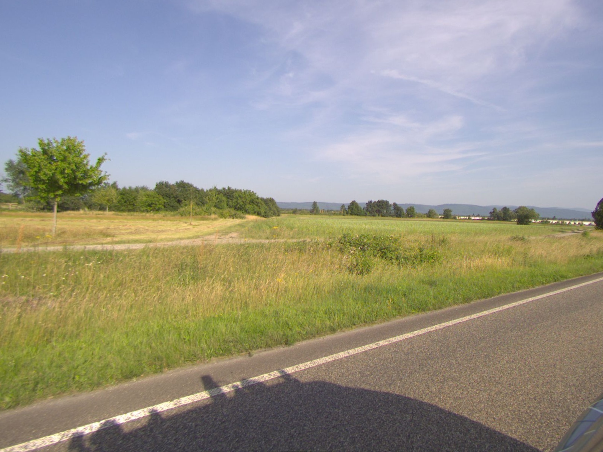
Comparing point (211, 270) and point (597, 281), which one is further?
point (597, 281)

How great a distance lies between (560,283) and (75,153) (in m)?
18.8

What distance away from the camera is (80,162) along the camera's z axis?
16890 mm

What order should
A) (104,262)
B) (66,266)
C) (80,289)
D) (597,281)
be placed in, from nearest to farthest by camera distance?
(80,289)
(66,266)
(104,262)
(597,281)

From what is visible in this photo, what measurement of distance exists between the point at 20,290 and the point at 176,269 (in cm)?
328

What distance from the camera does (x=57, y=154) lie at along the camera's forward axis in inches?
667

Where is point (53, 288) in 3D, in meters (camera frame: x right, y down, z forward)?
(-4.96, 1.21, 7.47)

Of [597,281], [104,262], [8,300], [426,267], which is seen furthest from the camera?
[426,267]

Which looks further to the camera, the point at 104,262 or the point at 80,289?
the point at 104,262

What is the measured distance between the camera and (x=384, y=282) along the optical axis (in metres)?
9.02

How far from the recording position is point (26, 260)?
8332 millimetres

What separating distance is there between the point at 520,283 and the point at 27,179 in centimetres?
2055

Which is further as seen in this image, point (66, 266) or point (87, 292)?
point (66, 266)

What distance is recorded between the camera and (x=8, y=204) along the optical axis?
73.5 meters

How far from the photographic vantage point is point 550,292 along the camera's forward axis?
28.4 feet

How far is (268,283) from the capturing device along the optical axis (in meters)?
9.46

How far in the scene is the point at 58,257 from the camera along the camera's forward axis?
880cm

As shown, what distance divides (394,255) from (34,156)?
1585cm

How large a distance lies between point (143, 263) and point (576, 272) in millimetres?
12698

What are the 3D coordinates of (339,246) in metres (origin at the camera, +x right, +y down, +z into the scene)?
(1.46, 0.76, 14.27)

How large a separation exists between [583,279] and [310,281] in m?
8.04

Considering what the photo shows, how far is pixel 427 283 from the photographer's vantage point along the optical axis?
33.5 feet

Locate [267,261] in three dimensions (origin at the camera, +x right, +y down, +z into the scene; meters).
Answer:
(-1.05, 1.04, 11.54)
